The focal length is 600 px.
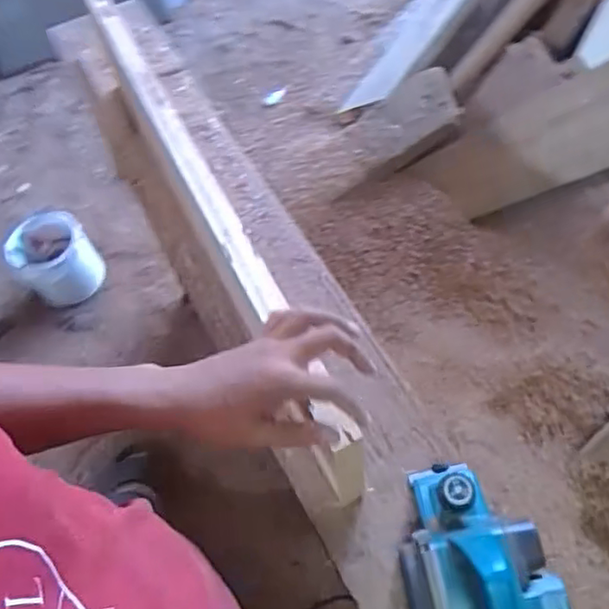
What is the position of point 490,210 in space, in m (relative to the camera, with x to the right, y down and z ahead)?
(0.428, -0.217, 1.350)

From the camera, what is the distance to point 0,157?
2.073 m

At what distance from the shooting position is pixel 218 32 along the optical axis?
7.157 feet

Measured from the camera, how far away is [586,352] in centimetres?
110.9

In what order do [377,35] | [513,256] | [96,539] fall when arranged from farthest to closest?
1. [377,35]
2. [513,256]
3. [96,539]

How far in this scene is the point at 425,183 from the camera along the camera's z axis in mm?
1431

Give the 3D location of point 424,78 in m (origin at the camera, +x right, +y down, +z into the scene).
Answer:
(0.304, -0.573, 1.476)

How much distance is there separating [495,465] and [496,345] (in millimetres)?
276

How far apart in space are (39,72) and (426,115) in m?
1.339

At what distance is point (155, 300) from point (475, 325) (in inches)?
33.05

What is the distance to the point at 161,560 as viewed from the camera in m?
0.374

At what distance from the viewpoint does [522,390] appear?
1.209 metres

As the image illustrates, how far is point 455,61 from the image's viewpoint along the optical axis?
1521 millimetres

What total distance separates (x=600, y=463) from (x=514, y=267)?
18.10 inches

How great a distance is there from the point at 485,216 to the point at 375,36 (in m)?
0.953

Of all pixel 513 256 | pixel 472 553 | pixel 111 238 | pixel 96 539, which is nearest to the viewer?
pixel 96 539

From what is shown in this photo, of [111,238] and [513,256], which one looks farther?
[111,238]

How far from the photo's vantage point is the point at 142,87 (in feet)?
2.742

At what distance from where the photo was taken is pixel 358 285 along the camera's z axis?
1.509 m

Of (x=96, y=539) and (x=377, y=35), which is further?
(x=377, y=35)

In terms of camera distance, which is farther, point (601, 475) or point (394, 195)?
point (394, 195)

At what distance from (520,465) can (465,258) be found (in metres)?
0.479

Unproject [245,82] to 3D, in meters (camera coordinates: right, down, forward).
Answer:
(-0.208, -0.791, 2.117)
